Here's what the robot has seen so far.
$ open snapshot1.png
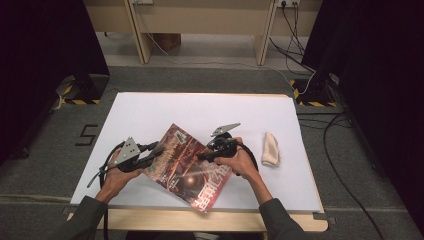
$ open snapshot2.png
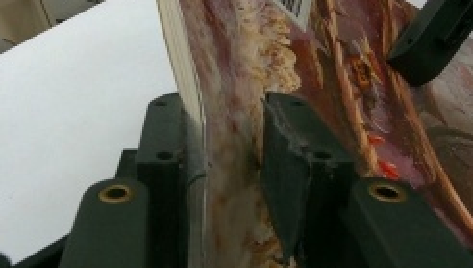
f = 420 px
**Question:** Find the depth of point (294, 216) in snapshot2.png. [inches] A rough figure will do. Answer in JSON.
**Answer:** {"estimate_in": 3}

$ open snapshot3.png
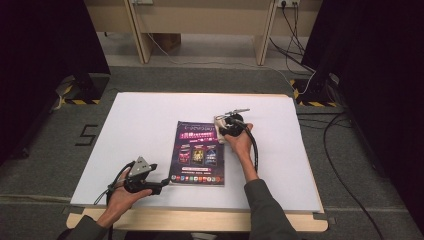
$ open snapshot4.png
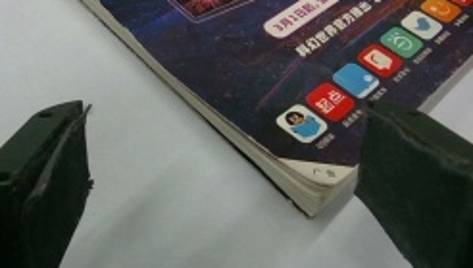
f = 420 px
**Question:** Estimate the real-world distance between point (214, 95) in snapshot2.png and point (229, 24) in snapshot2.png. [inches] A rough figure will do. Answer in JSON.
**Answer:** {"estimate_in": 1}

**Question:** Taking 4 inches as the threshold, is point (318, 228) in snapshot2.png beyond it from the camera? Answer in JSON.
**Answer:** {"estimate": false}

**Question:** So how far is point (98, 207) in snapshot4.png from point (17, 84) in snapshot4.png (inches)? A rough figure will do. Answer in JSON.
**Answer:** {"estimate_in": 2}

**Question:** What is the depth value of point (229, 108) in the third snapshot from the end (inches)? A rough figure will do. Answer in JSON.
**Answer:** {"estimate_in": 4}

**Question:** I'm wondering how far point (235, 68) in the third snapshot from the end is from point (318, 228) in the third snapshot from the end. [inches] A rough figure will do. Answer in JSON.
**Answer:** {"estimate_in": 2}

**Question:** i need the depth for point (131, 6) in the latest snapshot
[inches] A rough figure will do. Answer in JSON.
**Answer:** {"estimate_in": 6}

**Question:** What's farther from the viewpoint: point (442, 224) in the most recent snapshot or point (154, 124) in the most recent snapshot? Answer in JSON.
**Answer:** {"estimate": "point (154, 124) in the most recent snapshot"}

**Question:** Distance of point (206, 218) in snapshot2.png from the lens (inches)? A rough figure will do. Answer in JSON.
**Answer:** {"estimate_in": 3}

